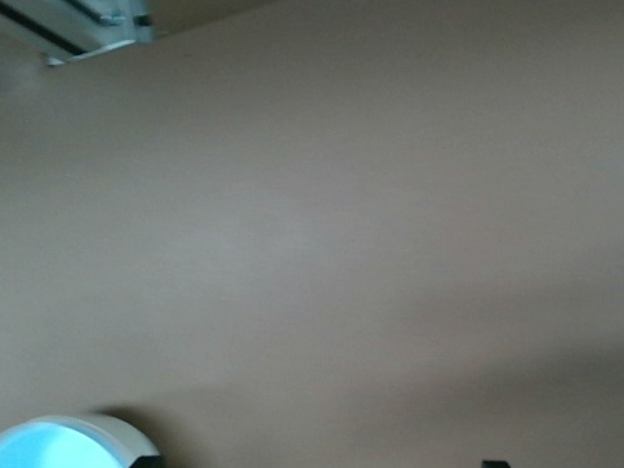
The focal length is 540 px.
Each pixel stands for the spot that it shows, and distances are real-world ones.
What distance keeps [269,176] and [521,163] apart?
178 millimetres

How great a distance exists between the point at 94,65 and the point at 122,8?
5.2 cm

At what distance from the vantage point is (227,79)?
16.07 inches

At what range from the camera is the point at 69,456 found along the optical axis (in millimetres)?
397

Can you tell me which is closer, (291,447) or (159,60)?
(291,447)

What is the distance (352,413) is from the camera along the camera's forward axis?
1.231ft

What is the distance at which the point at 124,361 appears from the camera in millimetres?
415

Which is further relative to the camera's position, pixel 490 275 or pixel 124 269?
pixel 124 269

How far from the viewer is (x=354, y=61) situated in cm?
38.8

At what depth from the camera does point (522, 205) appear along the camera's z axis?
0.356m

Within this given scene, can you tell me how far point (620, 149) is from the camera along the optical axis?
1.130 ft

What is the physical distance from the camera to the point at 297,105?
1.298 ft

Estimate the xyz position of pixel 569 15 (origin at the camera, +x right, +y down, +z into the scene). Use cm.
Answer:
(17.5, -14.8, 35.7)

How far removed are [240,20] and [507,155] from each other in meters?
0.216

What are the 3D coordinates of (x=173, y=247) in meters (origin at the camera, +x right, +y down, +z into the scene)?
(-0.103, 0.011, 0.411)

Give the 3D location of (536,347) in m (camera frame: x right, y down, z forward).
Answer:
(0.154, 0.077, 0.348)

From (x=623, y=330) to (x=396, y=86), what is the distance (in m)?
0.229

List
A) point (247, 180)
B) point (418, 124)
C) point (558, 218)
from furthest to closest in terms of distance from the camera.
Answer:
point (247, 180) > point (418, 124) > point (558, 218)

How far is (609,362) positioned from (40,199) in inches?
17.17

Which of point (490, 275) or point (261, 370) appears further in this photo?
point (261, 370)

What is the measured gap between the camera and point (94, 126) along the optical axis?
0.429 meters

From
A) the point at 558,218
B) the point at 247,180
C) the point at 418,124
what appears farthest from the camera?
the point at 247,180

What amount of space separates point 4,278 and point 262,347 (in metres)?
0.215
